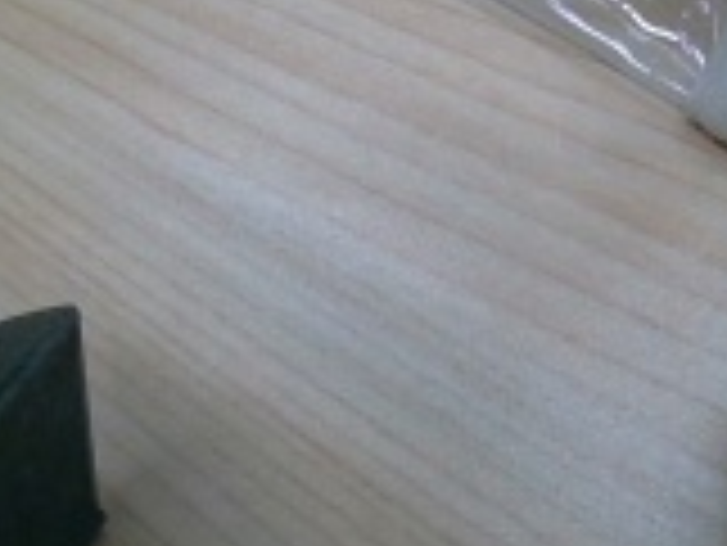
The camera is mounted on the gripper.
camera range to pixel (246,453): 11.2 centimeters
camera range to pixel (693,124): 13.5 centimeters
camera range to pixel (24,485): 7.5 centimeters
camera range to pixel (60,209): 12.8 centimeters
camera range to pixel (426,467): 11.1 centimeters
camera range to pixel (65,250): 12.6 centimeters
